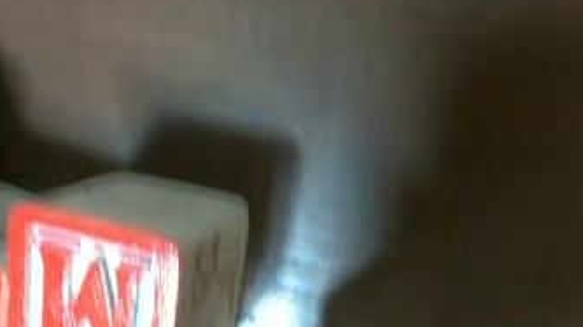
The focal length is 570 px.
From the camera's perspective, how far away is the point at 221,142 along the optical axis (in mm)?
107

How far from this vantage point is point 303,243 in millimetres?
105

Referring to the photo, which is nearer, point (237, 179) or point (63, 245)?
point (63, 245)

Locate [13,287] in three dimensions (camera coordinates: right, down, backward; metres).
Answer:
(-0.044, 0.020, -0.087)

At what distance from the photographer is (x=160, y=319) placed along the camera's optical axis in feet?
0.27

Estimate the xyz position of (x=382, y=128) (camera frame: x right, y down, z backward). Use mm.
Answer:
(16, -6, -99)

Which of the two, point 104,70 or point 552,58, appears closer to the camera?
point 552,58

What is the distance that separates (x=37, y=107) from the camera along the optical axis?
117 millimetres

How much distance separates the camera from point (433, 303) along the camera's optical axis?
101mm

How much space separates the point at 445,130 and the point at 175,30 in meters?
0.05

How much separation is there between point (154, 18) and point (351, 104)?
0.131 feet

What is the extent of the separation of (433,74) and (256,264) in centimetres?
4.7

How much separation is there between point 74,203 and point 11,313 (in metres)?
0.02

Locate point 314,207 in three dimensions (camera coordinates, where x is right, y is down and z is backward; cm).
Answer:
(0.4, 0.8, -10.4)

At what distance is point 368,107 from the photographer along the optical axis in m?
0.10

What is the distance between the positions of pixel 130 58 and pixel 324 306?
0.197ft

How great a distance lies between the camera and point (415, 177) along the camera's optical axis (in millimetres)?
99

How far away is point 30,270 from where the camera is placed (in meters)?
0.09

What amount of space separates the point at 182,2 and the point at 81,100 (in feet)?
0.10

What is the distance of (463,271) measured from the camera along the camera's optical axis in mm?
98
